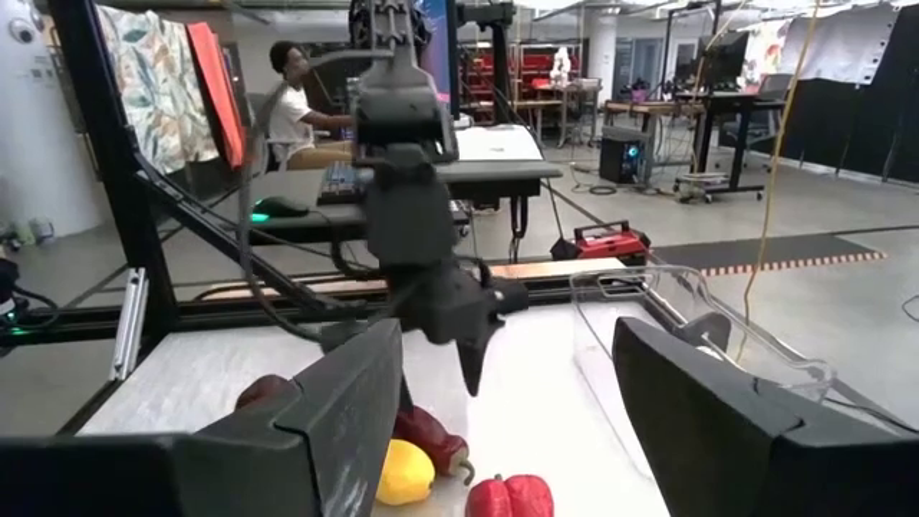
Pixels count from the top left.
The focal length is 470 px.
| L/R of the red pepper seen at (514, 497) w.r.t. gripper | Right |
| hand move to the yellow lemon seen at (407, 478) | Left: 6 centimeters / down: 25 centimeters / forward: 20 centimeters |
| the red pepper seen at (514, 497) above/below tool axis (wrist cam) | Down: 22 centimeters |
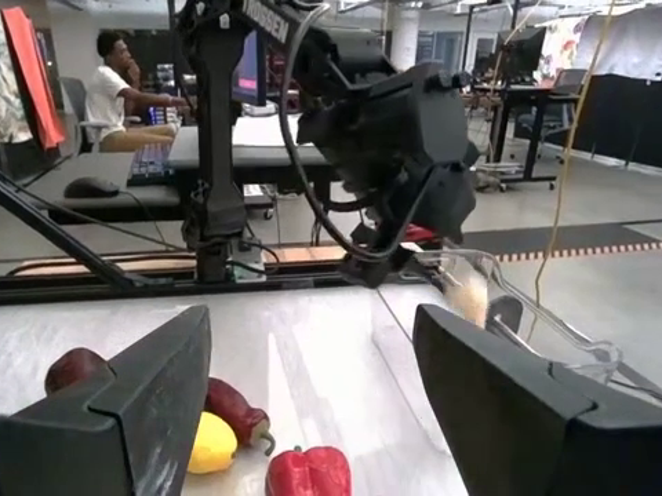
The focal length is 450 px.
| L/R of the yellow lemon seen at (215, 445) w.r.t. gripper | Left |
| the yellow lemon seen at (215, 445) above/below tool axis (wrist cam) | Down: 24 centimeters |
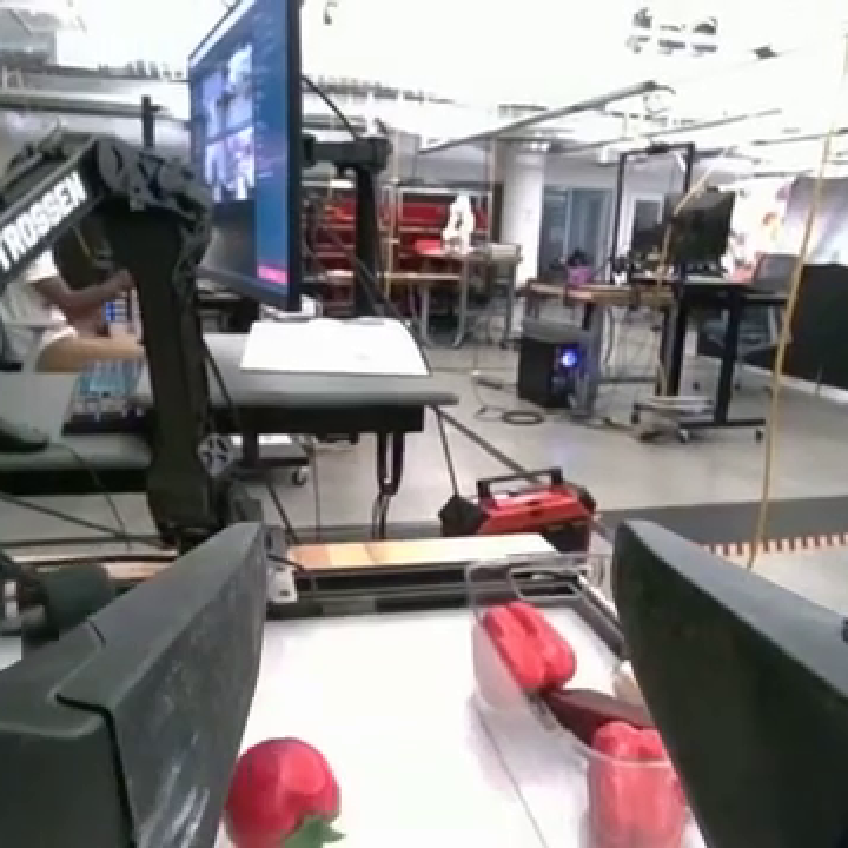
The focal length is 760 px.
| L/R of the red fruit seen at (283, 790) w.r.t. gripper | Left |
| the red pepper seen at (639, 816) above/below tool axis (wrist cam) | Down: 30 centimeters |
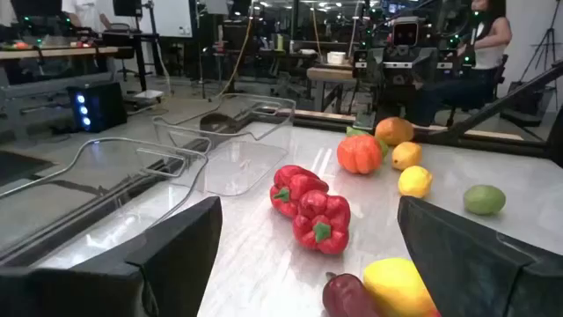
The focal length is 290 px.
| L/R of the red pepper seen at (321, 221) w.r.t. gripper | Right |
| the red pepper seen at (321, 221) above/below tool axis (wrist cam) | Down: 12 centimeters |
